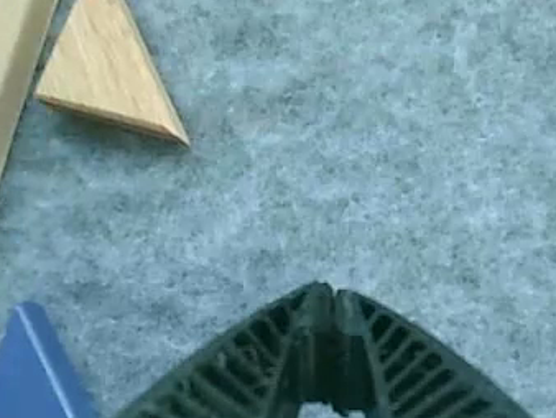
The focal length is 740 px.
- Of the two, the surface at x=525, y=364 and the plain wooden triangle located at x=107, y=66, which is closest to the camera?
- the surface at x=525, y=364
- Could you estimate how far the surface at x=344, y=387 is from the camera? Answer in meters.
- 0.113 meters
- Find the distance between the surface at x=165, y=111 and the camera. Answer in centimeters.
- 15.6 centimeters
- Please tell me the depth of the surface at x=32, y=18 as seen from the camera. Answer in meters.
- 0.171 meters
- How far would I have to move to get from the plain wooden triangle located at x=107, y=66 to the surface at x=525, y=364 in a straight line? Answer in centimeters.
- 10.3 centimeters
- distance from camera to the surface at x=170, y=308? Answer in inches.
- 6.1 inches
